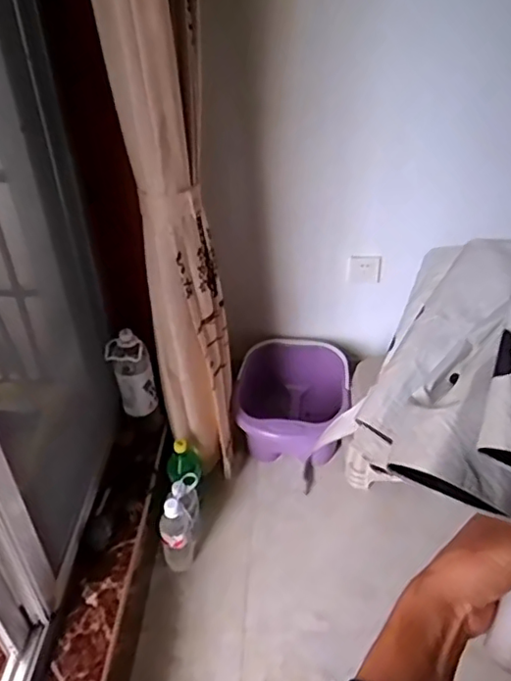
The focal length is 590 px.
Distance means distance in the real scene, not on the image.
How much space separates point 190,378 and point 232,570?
0.503 m

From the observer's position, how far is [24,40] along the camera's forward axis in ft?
3.355

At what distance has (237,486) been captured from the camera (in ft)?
5.617

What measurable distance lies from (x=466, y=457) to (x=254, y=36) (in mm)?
1323

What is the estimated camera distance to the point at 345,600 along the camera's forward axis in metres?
1.473

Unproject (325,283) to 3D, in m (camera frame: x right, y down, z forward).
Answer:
(0.226, -0.184, 1.885)

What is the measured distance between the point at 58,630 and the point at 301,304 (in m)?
1.159

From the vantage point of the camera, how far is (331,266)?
181.1 cm

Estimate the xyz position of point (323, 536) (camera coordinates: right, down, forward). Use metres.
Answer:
(0.172, 0.486, 1.525)

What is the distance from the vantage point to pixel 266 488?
5.363 ft

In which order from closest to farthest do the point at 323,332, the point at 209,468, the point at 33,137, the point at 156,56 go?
the point at 156,56
the point at 33,137
the point at 209,468
the point at 323,332

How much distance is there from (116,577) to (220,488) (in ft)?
1.408

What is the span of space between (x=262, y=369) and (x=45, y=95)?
1.100 meters

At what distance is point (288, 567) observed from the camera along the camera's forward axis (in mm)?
1529

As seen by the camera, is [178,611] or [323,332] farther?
[323,332]

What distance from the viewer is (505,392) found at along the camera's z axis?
0.976 ft

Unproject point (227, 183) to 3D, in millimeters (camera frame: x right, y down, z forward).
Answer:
(-83, -468, 1733)

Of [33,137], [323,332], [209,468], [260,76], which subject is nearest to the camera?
[33,137]

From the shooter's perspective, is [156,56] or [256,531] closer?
[156,56]

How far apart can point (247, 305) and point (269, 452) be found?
577 mm

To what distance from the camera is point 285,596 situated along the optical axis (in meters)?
1.411

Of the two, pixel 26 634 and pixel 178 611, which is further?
pixel 178 611

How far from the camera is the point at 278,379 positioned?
1951 mm
